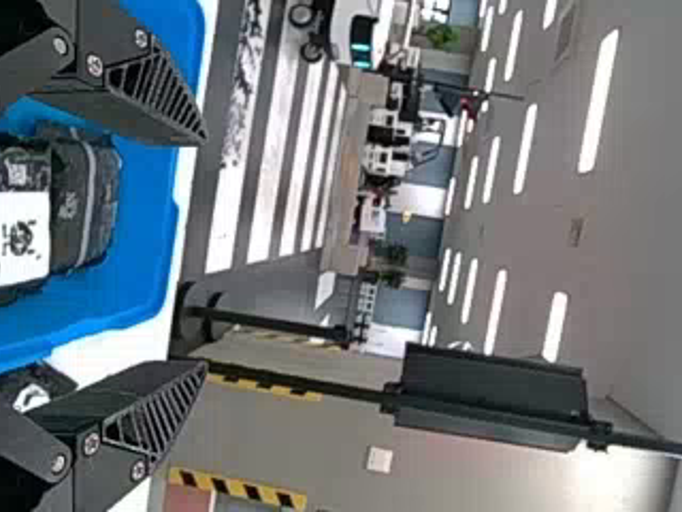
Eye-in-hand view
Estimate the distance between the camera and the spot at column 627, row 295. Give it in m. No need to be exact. around 3.1 m
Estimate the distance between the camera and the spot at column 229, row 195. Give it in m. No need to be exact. around 2.9 m
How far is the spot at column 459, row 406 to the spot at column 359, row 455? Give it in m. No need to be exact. around 1.0 m
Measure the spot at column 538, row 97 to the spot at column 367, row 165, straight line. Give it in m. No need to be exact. around 3.9 m
